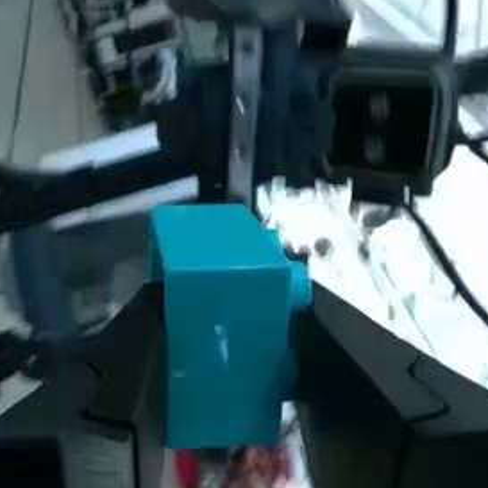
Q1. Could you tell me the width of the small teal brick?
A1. approximately 0.020 m

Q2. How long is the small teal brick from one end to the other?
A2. approximately 0.044 m

